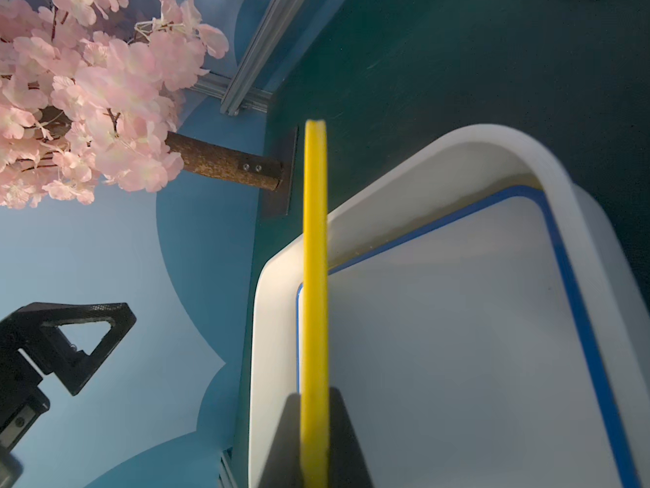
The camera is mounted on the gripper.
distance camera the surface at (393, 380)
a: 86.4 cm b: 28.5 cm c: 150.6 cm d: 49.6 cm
b

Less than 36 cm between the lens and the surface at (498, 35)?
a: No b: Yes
b

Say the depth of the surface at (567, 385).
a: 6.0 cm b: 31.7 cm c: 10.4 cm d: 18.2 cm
d

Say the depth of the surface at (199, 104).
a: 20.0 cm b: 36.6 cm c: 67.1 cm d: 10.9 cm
c

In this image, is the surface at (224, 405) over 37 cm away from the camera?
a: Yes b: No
a

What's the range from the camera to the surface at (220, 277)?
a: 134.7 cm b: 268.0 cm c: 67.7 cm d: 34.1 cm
c

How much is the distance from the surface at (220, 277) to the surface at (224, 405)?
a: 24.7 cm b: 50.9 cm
a

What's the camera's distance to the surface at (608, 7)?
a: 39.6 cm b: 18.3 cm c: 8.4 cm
b

